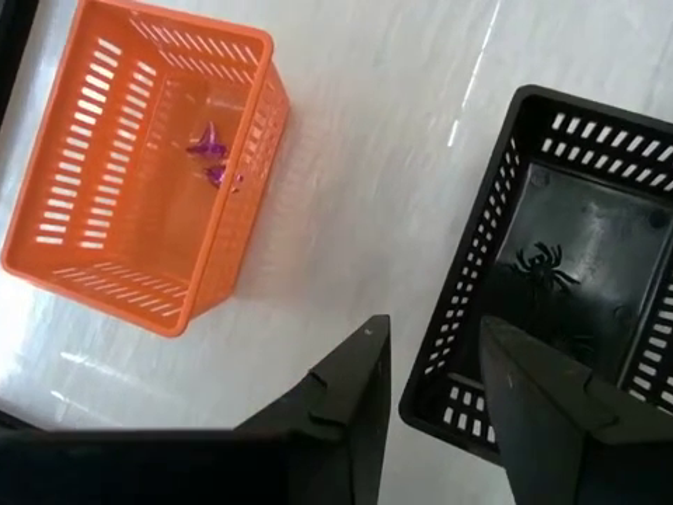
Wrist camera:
* **the purple trinket in-plane fingertip correction:** 12 cm to the left, then 2 cm up
* **fingertip move to the orange basket @ (139, 167):** 17 cm to the left, then 1 cm up, then 19 cm forward
* **sensor-to-purple trinket distance:** 27 cm
* **measured fingertip distance to the black basket @ (616, 281):** 16 cm
* **lateral move to align with the black spider:** 7 cm to the right
* **the black spider distance along gripper axis:** 13 cm
